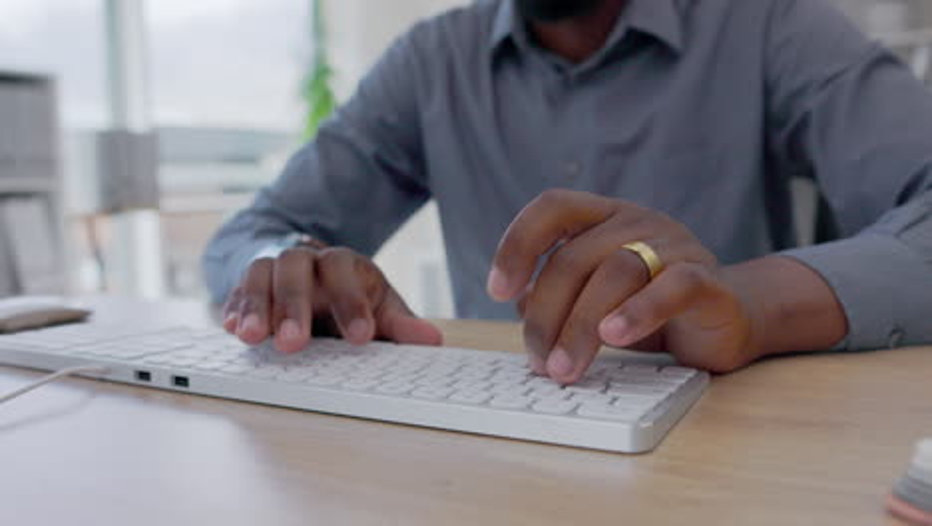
1. I need to know: is the keyboard key at pixel (610, 413) over 0.7 m from the camera? Write 1 for yes and 0 for no.
0
2. I need to know: is the spot at (582, 230) over 0.4 m from the camera? Write 1 for yes and 0 for no.
1
3. I need to know: is the spot at (431, 409) over 0.7 m from the camera? Write 1 for yes and 0 for no.
0
4. I need to know: is the spot at (897, 273) over 0.48 m from the camera? Write 1 for yes and 0 for no.
1
